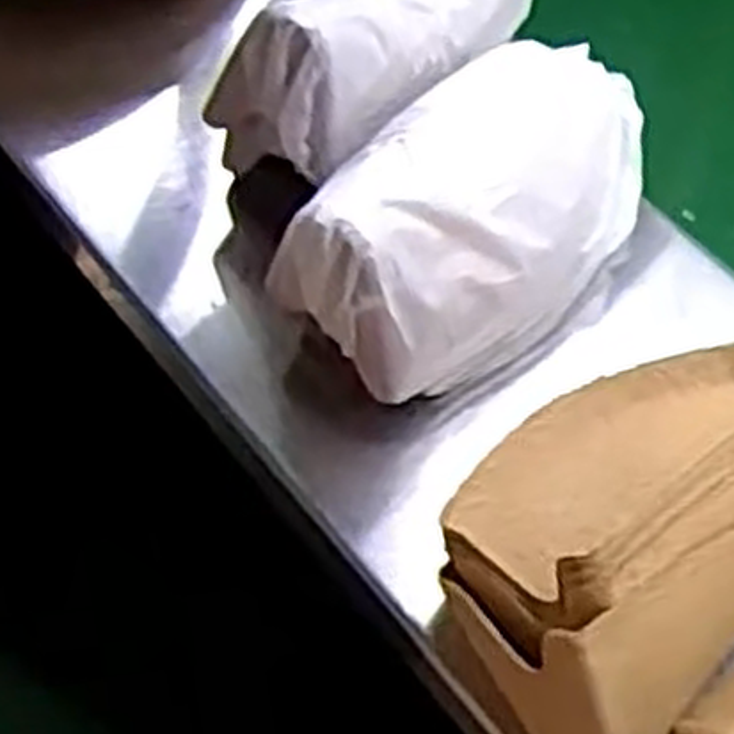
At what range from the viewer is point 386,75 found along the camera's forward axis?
592mm

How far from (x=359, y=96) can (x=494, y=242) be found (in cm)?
8.9

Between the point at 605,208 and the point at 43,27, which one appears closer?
the point at 605,208

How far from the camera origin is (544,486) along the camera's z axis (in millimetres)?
553

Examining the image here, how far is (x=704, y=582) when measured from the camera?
0.476 metres

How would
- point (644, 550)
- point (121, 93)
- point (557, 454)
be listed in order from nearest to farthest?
1. point (644, 550)
2. point (557, 454)
3. point (121, 93)

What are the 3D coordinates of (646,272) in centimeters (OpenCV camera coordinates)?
(13.7, -4.6, 65.6)

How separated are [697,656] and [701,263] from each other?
0.228 meters

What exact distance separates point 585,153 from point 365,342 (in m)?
0.136

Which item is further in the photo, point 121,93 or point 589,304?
point 121,93

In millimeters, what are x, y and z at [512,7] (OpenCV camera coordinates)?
(71, -176, 648)

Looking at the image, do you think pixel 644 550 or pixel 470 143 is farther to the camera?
pixel 470 143

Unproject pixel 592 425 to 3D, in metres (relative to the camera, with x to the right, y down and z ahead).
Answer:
(0.095, 0.025, 0.573)

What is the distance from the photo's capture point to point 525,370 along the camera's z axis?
0.636 metres

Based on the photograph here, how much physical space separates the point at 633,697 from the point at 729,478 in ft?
0.268

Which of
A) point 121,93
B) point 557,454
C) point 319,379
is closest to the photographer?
point 557,454

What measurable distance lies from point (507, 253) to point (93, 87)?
0.927 ft

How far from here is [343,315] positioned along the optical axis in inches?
21.52

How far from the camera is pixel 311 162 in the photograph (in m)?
0.610

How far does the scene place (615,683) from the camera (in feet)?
1.535

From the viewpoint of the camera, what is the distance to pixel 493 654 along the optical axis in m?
0.509

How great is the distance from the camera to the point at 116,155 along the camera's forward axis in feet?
4.955

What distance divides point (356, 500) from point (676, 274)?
18.8cm
